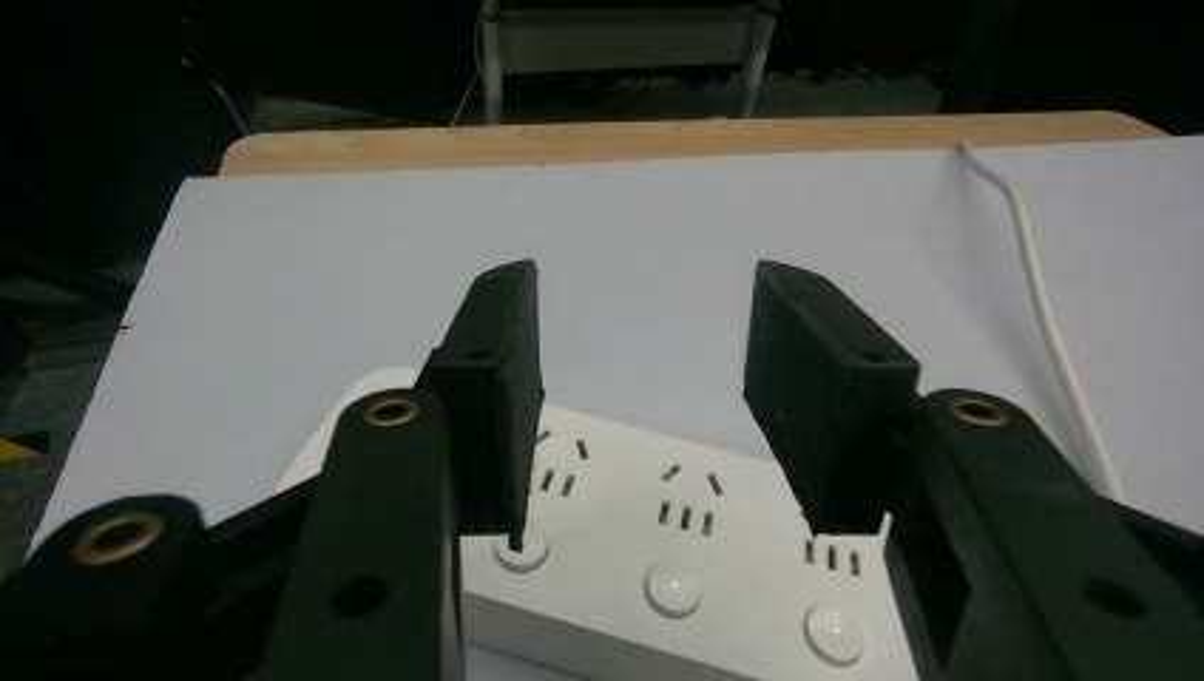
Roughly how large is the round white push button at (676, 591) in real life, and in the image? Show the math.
Physical span ~ 1.5 cm
Endpoints: (646, 591), (699, 591)
Apparent span = 699 - 646 = 53 px
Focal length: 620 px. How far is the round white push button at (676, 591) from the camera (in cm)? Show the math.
Depth = focal length * physical span / apparent span = 620 * 1.5 / 53 = 17.5 cm
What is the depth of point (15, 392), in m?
1.046
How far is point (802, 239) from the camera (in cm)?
35.7
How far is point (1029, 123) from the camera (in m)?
0.557
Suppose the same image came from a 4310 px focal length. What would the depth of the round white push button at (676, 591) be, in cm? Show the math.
Depth = focal length * physical span / apparent span = 4310 * 1.5 / 53 = 122.0 cm
